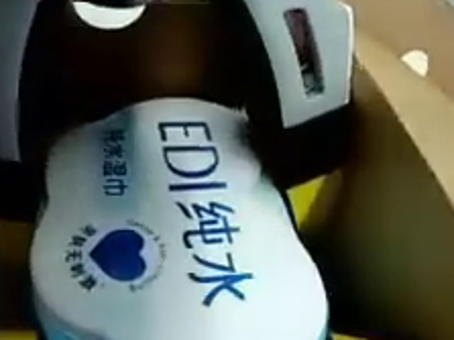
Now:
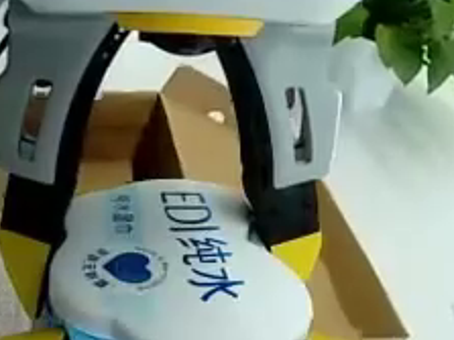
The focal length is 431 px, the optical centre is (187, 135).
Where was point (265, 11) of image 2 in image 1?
moved
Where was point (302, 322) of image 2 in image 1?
moved
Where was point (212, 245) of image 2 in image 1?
moved
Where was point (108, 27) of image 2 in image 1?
moved
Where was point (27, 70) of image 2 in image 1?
moved
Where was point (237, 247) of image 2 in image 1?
moved
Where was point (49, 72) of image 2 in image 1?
moved
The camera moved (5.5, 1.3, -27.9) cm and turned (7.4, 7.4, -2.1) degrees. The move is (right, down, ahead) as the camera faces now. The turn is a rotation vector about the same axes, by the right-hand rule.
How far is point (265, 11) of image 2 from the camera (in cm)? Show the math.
In image 1: it moved, so can't triangulate
Estimated depth ≈ 6.5 cm
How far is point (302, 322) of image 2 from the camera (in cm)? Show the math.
In image 1: it moved, so can't triangulate
Estimated depth ≈ 10.2 cm
